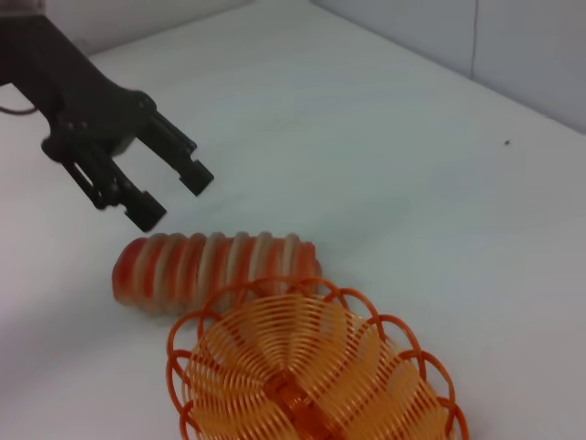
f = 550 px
### Tell me how far into the scene the spot at pixel x=281, y=201 sits, measured from the camera. I need it in cm.
Maybe 47.0 centimeters.

### Tell me how far into the scene the spot at pixel x=244, y=102 sits, measured from the camera. I need it in cm.
Maybe 61.5 centimeters.

### Tell me how far into the scene the spot at pixel x=176, y=298 sits, measured from the camera. I need it in cm.
Maybe 37.8 centimeters.

### Tell me how far into the scene the spot at pixel x=92, y=239 sits, measured from the camera. I need it in cm.
Maybe 47.0 centimeters.

### Tell me how far into the scene the spot at pixel x=99, y=363 sits, measured from the camera. I need it in cm.
Maybe 36.9 centimeters.

### Tell me how far into the scene the spot at pixel x=299, y=80 sits, measured from the camera. I need it in cm.
Maybe 63.5 centimeters.

### how far between the spot at pixel x=281, y=201 and the spot at pixel x=244, y=102
I need it in cm.
Straight line: 19.1 centimeters.

### What's the z-distance of the spot at pixel x=320, y=261 from the camera, in cm?
Approximately 40.7 centimeters.

